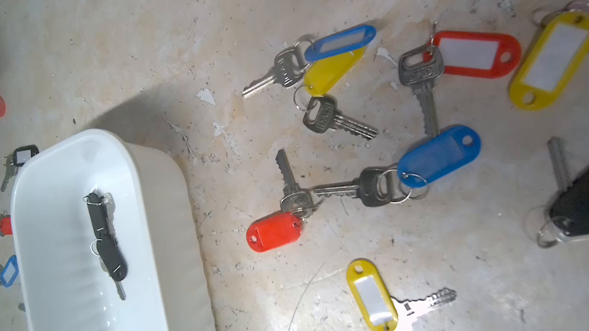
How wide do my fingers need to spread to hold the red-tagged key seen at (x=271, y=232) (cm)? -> 2.4
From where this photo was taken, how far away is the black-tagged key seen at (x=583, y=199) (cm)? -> 15.0
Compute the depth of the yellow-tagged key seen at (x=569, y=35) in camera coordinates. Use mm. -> 149
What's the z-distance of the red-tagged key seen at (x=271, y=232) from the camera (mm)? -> 220
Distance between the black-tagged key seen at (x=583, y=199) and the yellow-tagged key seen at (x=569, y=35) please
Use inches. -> 3.2
